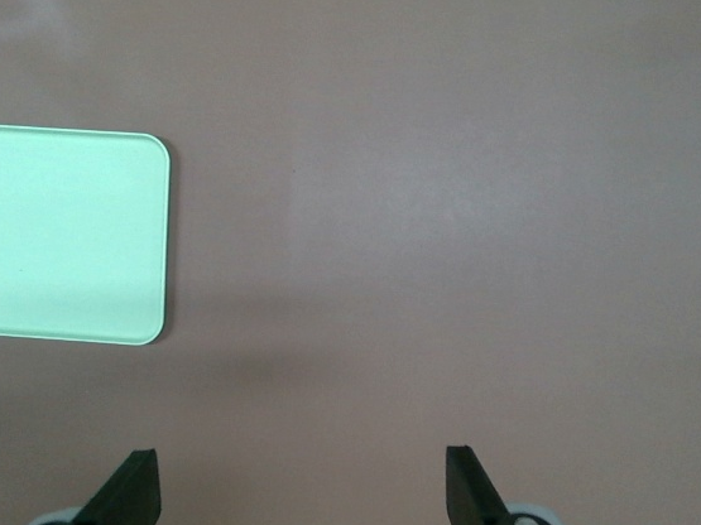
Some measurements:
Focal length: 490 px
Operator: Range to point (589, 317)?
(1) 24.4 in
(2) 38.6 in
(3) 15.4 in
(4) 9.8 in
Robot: (1)
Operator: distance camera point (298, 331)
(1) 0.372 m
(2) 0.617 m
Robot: (2)
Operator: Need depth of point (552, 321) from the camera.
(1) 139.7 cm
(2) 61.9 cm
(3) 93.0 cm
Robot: (2)
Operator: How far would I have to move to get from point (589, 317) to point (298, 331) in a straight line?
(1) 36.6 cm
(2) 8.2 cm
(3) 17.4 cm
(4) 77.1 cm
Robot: (1)
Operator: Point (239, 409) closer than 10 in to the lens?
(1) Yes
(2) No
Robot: (2)
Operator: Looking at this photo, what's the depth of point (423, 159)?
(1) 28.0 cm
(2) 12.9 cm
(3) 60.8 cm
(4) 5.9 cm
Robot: (3)
